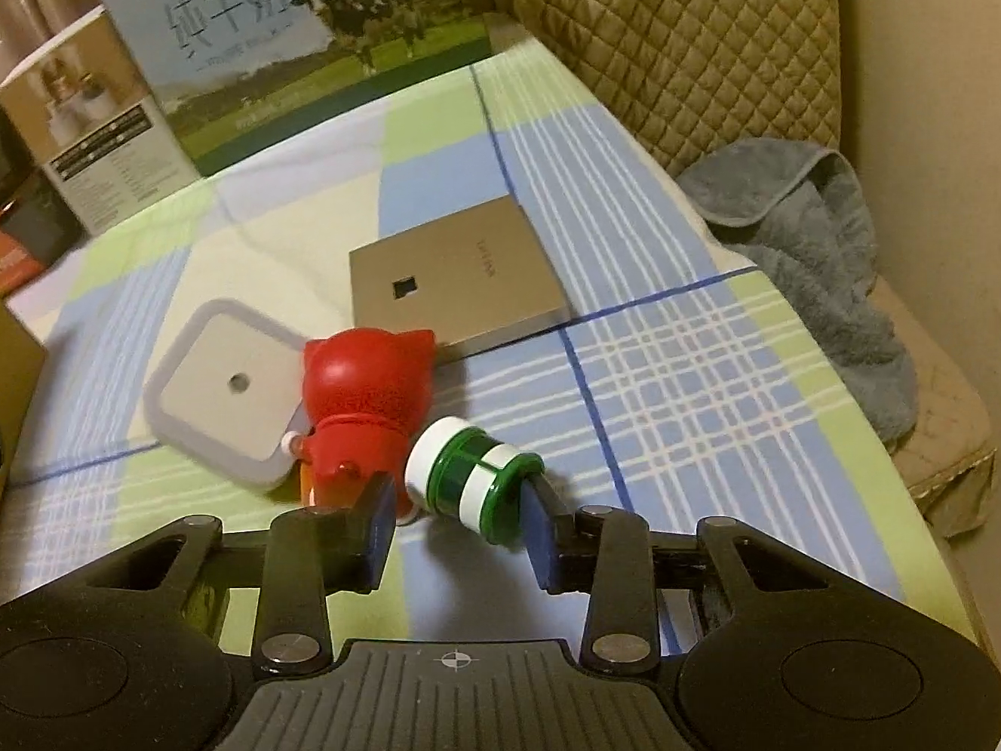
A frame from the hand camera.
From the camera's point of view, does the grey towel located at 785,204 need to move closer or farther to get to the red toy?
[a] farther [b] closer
[b] closer
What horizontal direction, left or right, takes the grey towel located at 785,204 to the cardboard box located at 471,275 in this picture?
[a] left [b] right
[a] left
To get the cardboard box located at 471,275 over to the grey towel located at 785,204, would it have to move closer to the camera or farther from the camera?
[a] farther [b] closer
[a] farther
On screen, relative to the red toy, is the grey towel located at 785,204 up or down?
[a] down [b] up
[b] up
